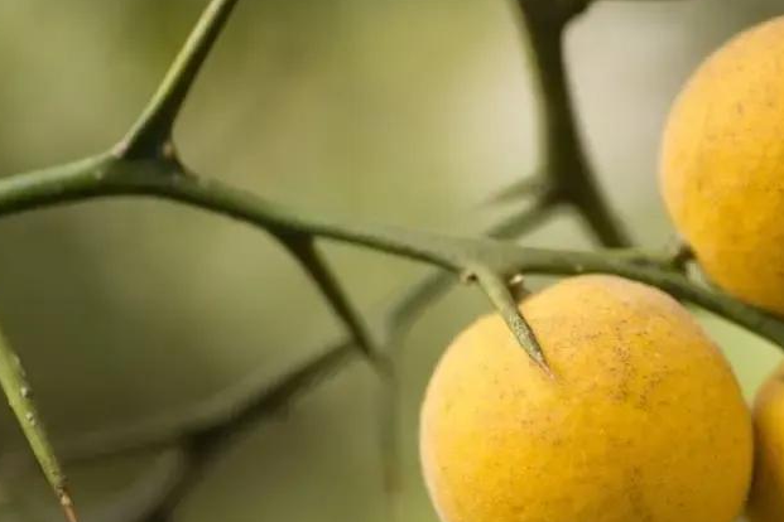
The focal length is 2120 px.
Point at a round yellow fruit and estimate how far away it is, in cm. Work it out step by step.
Position in the image: (587, 445)
Opposite edges: (437, 508), (736, 383)
Apparent span = √((736 − 437)² + (508 − 383)²) = 324 px
True span ≈ 3.9 cm
Depth = focal length × true span ÷ apparent span = 2120 × 3.9 ÷ 324 = 25.5 cm
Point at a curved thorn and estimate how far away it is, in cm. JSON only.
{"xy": [200, 44], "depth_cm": 25.5}
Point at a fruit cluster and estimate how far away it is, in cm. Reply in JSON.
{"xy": [673, 409], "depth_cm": 25.4}
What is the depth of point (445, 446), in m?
0.260
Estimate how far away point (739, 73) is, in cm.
27.3
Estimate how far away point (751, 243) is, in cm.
27.0
